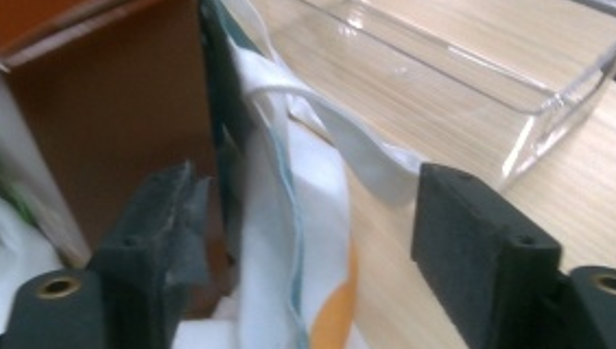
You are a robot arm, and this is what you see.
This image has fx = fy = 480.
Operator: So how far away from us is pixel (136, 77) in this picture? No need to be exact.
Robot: Maybe 113 mm.
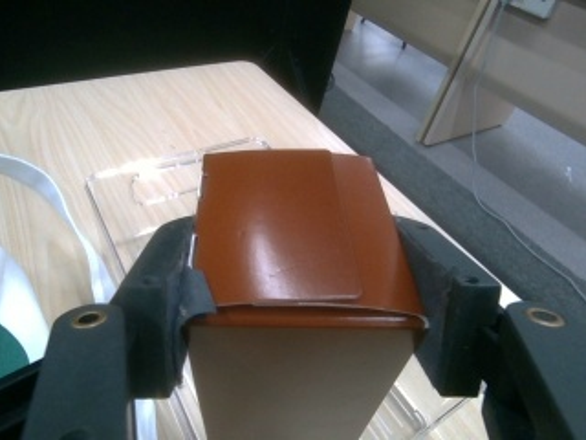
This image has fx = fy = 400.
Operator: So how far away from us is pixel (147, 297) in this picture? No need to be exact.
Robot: Maybe 66 mm.
